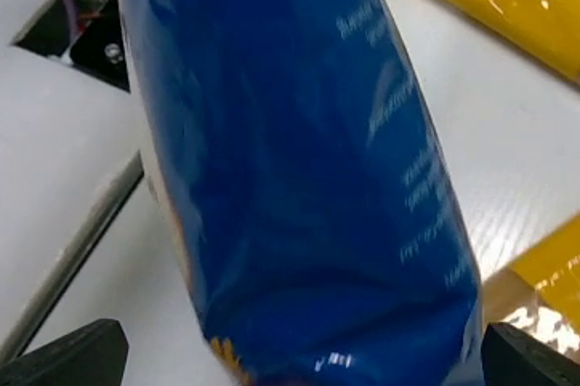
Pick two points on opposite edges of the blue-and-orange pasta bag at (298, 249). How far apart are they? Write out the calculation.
Physical size ≈ 6.3 cm
Edge pixels: (189, 286), (454, 197)
Size in the image = √((454 − 189)² + (286 − 197)²) = 280 px
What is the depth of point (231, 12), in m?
0.099
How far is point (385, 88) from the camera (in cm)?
11.5
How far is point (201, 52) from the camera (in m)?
0.104
